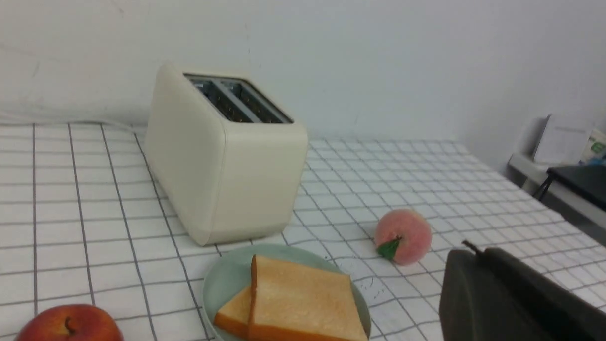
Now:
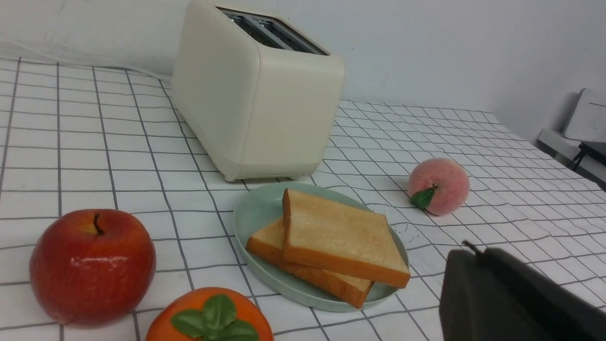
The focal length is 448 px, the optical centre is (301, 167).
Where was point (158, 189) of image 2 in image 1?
[131, 260]
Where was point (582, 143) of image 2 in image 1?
[550, 168]
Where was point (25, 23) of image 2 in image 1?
[0, 87]
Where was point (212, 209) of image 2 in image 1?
[183, 278]
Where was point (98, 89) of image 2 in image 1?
[74, 150]
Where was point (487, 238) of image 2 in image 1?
hidden
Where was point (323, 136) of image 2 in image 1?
[290, 198]
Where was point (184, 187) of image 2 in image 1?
[156, 256]
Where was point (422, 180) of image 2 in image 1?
[387, 232]
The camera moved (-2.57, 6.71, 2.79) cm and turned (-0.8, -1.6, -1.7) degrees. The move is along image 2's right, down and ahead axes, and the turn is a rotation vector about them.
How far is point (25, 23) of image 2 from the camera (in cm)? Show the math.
In image 1: (0, 87)
Lens distortion: small
Corrected for the turn = (0, 87) rotated by (0.8, 1.6, 1.7) degrees = (20, 73)
Disparity in y = 73 − 23 = 50 px
Pixels from centre = 73 − 167 = -94 px
Depth = (focal length × move down − pixels from centre × move ahead) / disparity = (448 × 6.71 − (-94) × 2.79) / 50 = (3006.08 − (-262.26)) / 50 = 3268.34 / 50 = 65.4 cm
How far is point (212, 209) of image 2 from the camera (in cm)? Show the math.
In image 1: (183, 278)
Lens distortion: small
Corrected for the turn = (183, 278) rotated by (0.8, 1.6, 1.7) degrees = (194, 267)
Disparity in y = 267 − 209 = 58 px
Pixels from centre = 267 − 167 = 100 px
Depth = (focal length × move down − pixels from centre × move ahead) / disparity = (448 × 6.71 − 100 × 2.79) / 58 = (3006.08 − 279) / 58 = 2727.08 / 58 = 47.0 cm
